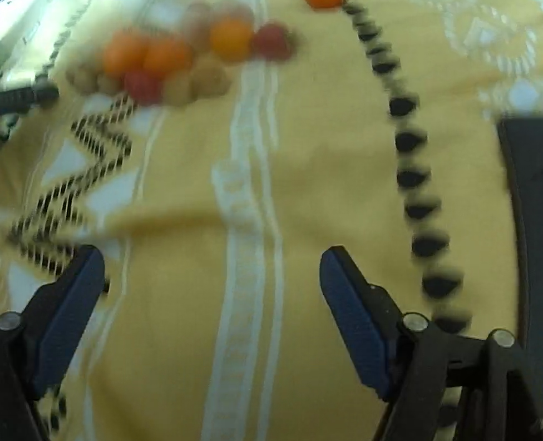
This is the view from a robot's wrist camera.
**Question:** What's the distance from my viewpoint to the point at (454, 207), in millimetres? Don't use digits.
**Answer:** One hundred forty-five millimetres

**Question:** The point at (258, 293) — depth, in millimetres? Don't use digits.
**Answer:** One hundred forty-nine millimetres

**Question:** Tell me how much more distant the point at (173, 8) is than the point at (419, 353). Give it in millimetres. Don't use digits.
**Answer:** Two hundred three millimetres

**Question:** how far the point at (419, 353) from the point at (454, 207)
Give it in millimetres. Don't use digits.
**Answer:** Ninety-five millimetres

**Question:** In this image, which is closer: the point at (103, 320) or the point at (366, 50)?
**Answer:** The point at (103, 320)

